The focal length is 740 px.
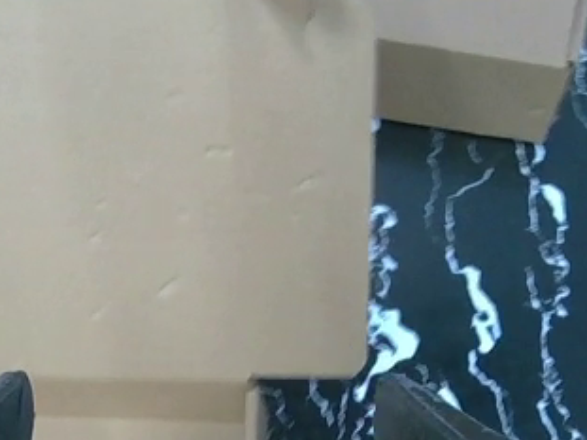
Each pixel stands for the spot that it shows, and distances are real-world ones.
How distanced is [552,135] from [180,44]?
0.273m

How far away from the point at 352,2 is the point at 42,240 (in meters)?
0.168

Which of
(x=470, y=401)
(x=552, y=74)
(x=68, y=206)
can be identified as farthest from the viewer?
(x=552, y=74)

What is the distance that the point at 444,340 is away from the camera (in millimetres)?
420

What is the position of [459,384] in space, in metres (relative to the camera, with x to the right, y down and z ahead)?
(0.090, 0.090, 0.407)

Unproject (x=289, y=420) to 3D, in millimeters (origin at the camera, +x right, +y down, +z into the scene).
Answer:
(-2, 110, 400)

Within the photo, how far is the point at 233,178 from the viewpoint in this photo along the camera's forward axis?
31.6 cm

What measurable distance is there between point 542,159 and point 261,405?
0.238 metres

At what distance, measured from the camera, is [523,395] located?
403 mm

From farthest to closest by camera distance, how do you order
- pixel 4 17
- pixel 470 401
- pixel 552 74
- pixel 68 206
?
pixel 552 74, pixel 470 401, pixel 68 206, pixel 4 17

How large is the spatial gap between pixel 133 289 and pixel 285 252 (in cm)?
7.4

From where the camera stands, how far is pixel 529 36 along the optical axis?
0.439m

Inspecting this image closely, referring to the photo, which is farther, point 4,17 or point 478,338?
point 478,338

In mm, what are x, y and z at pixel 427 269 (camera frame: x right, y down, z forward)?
(77, 29, 441)

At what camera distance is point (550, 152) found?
1.562 ft

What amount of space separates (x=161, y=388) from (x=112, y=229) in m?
0.089

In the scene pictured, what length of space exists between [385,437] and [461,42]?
33.7 cm

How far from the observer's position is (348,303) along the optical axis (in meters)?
0.321

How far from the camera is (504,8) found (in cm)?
44.9

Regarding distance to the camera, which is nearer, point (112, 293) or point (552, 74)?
point (112, 293)

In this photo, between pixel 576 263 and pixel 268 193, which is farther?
pixel 576 263

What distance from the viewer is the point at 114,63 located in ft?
0.997

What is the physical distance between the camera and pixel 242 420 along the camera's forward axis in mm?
398
